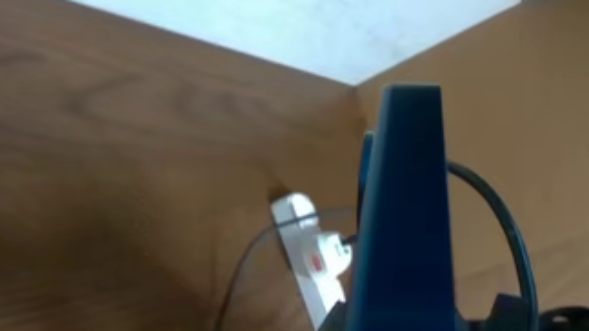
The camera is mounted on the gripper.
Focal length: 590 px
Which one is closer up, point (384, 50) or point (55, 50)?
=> Point (55, 50)
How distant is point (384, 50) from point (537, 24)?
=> 26.7 cm
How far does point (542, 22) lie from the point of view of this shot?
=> 94.2 cm
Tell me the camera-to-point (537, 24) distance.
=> 94.7 cm
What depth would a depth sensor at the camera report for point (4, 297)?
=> 41.7 cm
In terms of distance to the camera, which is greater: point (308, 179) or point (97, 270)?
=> Point (308, 179)
